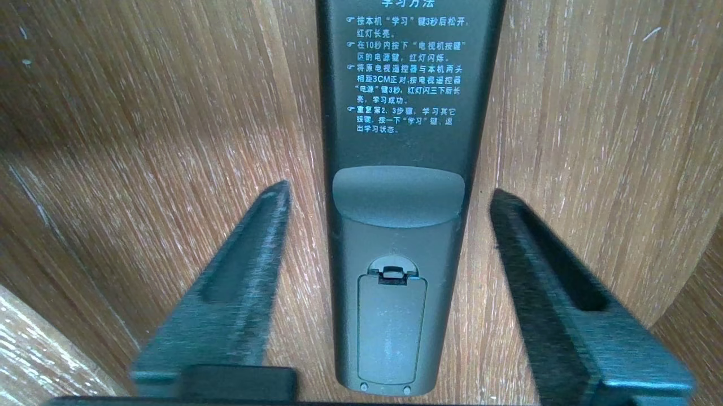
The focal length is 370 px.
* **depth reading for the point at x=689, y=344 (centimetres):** 15
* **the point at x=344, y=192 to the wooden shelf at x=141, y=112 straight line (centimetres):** 8
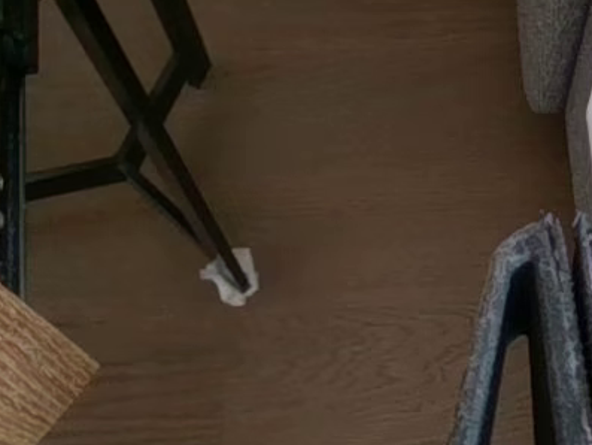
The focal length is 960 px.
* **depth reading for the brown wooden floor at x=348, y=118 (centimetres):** 97
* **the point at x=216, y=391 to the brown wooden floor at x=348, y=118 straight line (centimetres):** 30
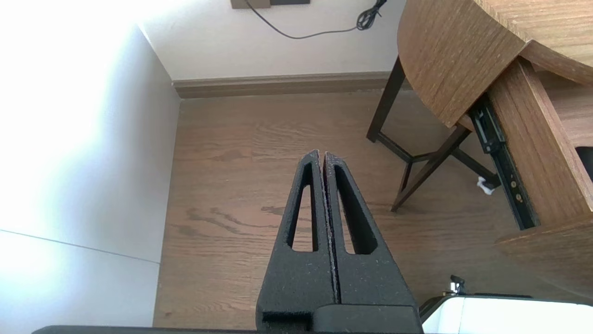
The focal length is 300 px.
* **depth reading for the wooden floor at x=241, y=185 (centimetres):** 94
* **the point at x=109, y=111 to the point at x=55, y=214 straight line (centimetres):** 24
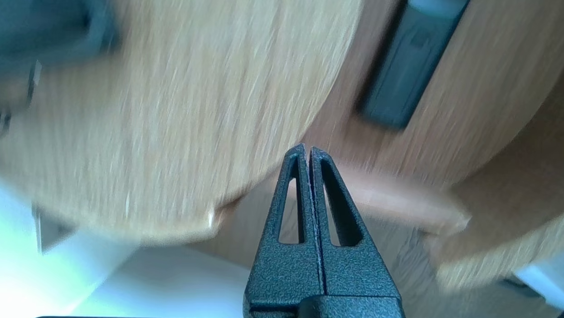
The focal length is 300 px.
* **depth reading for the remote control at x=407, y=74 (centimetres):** 24
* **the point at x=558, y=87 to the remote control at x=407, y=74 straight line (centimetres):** 12
